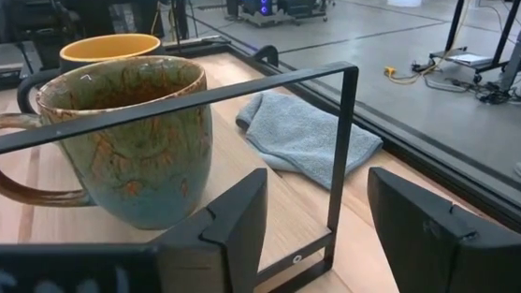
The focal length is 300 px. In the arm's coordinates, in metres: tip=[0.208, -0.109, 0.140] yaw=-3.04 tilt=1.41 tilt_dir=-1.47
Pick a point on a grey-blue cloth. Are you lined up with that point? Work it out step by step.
Grey-blue cloth: at (289, 128)
Spot straight below the gripper: below the picture
Offset right in the picture: about -0.004 m
Offset up in the picture: about 0.285 m
Picture right, in the arm's axes = (cos(yaw), sin(yaw)) = (cos(-3.04), sin(-3.04)) = (-0.995, -0.101)
Picture up, in the arm's axes = (-sin(yaw), cos(yaw)) = (0.101, -0.995)
Move = offset right * picture right + offset up * picture up = -0.004 * (-0.995, -0.101) + 0.285 * (0.101, -0.995) = (0.033, -0.283) m
New position = tip + move = (0.208, -0.109) + (0.033, -0.283) = (0.241, -0.392) m
Distance to move = sqrt(0.033^2 + (-0.283)^2) = 0.285 m
Lined up (within 0.02 m)? 0.285 >= 0.02, so no
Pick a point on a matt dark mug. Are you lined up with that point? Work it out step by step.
Matt dark mug: at (94, 50)
Spot straight below the gripper: below the picture
Offset right in the picture: about -0.204 m
Offset up in the picture: about 0.209 m
Picture right, in the arm's axes = (cos(yaw), sin(yaw)) = (cos(-3.04), sin(-3.04)) = (-0.995, -0.101)
Picture up, in the arm's axes = (-sin(yaw), cos(yaw)) = (0.101, -0.995)
Move = offset right * picture right + offset up * picture up = -0.204 * (-0.995, -0.101) + 0.209 * (0.101, -0.995) = (0.224, -0.187) m
New position = tip + move = (0.208, -0.109) + (0.224, -0.187) = (0.432, -0.296) m
Distance to move = sqrt(0.224^2 + (-0.187)^2) = 0.292 m
Lined up (within 0.02 m)? 0.292 >= 0.02, so no
